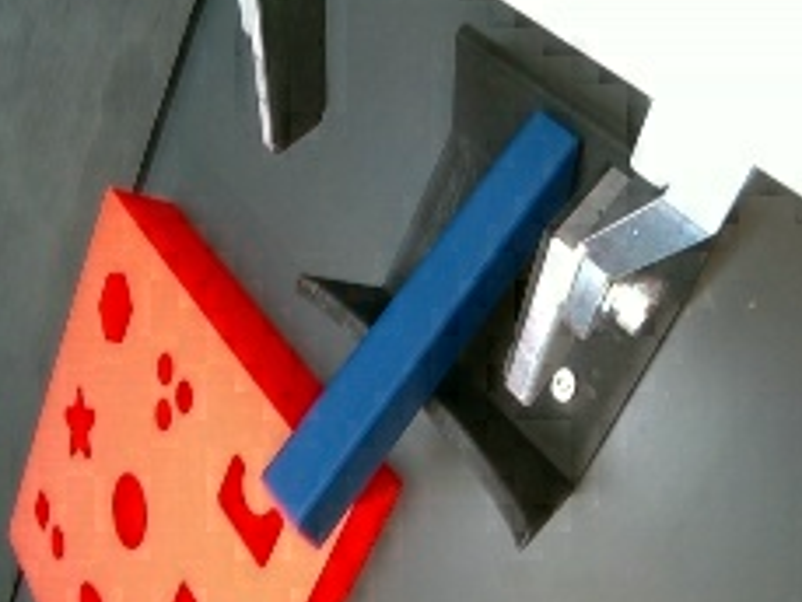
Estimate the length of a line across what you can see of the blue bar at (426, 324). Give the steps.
Actual size ≈ 3.0 cm
Endpoints: (392, 299), (460, 349)
Apparent size = √((460 − 392)² + (349 − 299)²) = 84 px
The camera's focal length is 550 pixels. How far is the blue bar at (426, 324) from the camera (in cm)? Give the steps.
Distance from the camera = focal length × actual size ÷ apparent size = 550 × 3.0 ÷ 84 = 19.6 cm
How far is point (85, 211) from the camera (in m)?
0.402
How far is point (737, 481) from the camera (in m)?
0.212
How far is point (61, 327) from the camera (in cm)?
42.9
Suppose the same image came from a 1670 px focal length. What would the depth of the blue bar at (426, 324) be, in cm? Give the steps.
Distance from the camera = focal length × actual size ÷ apparent size = 1670 × 3.0 ÷ 84 = 59.6 cm
